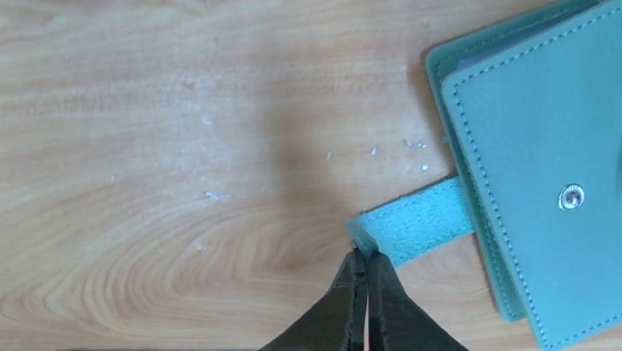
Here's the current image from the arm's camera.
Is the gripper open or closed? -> Closed on the strap
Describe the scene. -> A teal, stitched item that looks like a wallet lies on a wooden surface with its strap sticking out to the left. A metal snap is visible on the item. A dark gripper at the bottom of the view is pinching the end of the strap.
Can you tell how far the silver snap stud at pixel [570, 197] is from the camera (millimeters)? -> About 142 mm
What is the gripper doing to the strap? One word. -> Grasping
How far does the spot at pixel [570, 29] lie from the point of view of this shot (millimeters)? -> About 130 mm
